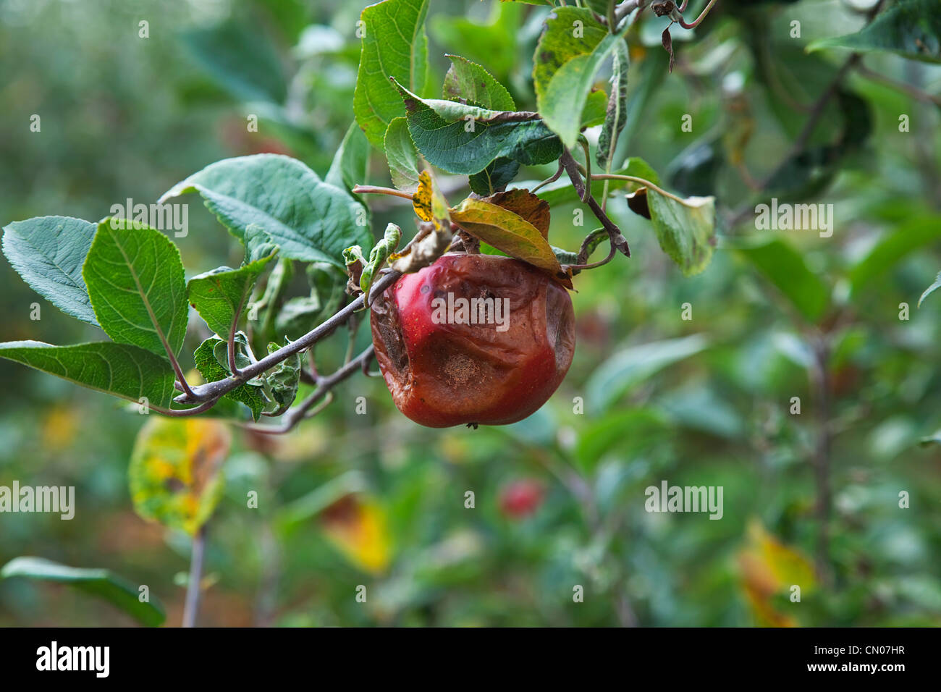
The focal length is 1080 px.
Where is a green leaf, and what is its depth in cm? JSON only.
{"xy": [281, 206], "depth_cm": 40.3}
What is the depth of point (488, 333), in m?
0.346
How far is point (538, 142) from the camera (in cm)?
34.4
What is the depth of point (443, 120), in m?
0.347
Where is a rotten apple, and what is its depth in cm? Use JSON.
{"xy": [473, 340], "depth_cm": 34.6}
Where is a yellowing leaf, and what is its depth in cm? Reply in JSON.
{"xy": [508, 234], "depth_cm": 33.5}
